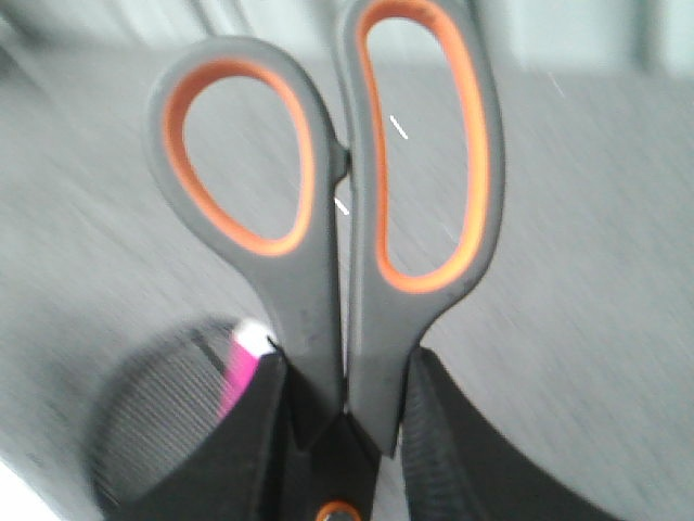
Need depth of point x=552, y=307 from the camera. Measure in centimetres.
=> 30.9
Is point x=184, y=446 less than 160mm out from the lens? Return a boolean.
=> False
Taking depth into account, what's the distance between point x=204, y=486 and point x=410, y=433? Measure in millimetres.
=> 44
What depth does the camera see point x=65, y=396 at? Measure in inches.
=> 14.0
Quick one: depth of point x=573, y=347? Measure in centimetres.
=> 28.9
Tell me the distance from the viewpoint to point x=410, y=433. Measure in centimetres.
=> 10.0
